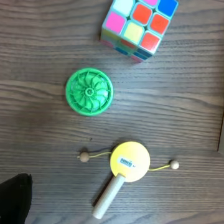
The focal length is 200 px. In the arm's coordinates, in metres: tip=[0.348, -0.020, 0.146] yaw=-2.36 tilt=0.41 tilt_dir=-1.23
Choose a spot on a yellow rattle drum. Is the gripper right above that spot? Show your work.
Yellow rattle drum: at (129, 162)
Going straight down, the gripper lands at: (107, 129)
Offset right in the image ≈ 0.026 m
Offset up in the image ≈ -0.040 m
Image right, in the arm's axes = (cos(yaw), sin(yaw)) = (cos(-2.36), sin(-2.36)) = (-0.710, -0.704)
Image up, in the arm's axes = (-sin(yaw), cos(yaw)) = (0.704, -0.710)
Move = offset right × image right + offset up × image up = 0.026 × (-0.710, -0.704) + (-0.040) × (0.704, -0.710) = (-0.047, 0.010) m
Target = tip + move = (0.348, -0.020) + (-0.047, 0.010) = (0.301, -0.010) m
Distance to move = √((-0.047)² + 0.010²) = 0.048 m
Lined up (within 0.02 m)? 0.048 ≥ 0.02, so no
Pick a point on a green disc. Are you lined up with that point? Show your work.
Green disc: at (89, 92)
Going straight down, the gripper lands at: (107, 129)
Offset right in the image ≈ -0.021 m
Offset up in the image ≈ 0.044 m
Image right, in the arm's axes = (cos(yaw), sin(yaw)) = (cos(-2.36), sin(-2.36)) = (-0.710, -0.704)
Image up, in the arm's axes = (-sin(yaw), cos(yaw)) = (0.704, -0.710)
Move = offset right × image right + offset up × image up = -0.021 × (-0.710, -0.704) + 0.044 × (0.704, -0.710) = (0.046, -0.016) m
Target = tip + move = (0.348, -0.020) + (0.046, -0.016) = (0.394, -0.036) m
Distance to move = √(0.046² + (-0.016)²) = 0.049 m
Lined up (within 0.02 m)? 0.049 ≥ 0.02, so no
